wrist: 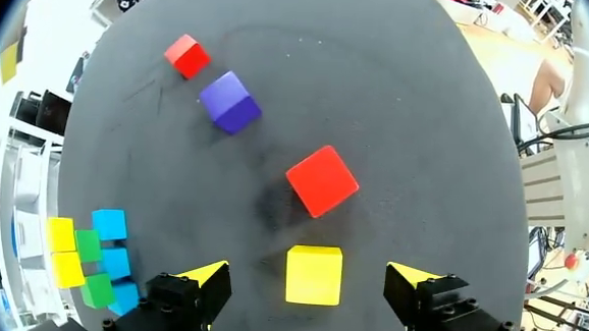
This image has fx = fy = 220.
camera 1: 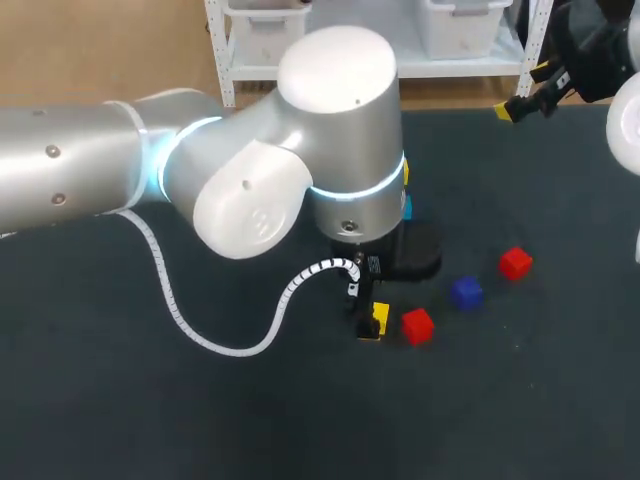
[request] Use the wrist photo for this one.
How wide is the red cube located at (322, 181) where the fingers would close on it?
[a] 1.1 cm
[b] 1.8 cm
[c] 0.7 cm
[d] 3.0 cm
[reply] d
